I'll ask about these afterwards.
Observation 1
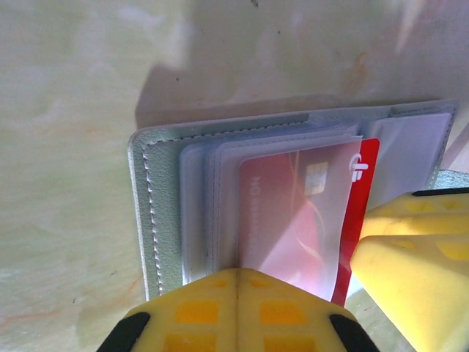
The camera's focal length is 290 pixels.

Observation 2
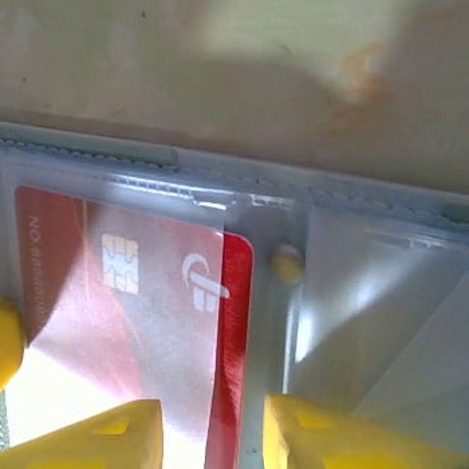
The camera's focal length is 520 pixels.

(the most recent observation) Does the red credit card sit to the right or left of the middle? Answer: left
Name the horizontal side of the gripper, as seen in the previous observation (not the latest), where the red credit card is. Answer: right
